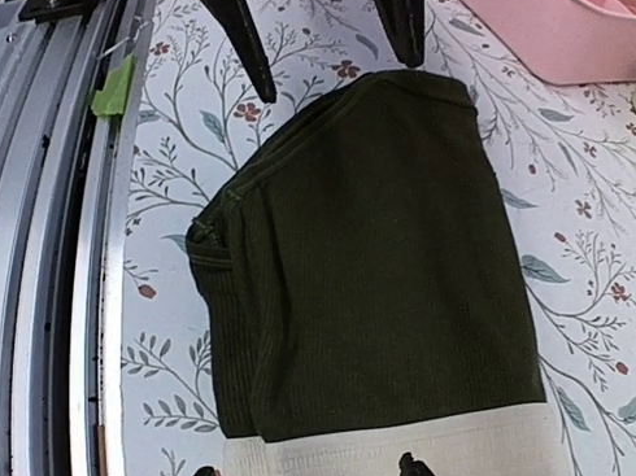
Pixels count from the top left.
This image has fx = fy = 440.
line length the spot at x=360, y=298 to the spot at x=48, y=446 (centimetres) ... 15.9
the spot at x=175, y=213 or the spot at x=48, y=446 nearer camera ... spot at x=48, y=446
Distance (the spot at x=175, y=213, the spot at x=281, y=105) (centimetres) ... 9.4
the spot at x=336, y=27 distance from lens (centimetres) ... 30.7
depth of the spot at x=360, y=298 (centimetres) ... 19.0
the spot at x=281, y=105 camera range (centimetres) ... 25.6
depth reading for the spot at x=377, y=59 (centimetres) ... 29.2
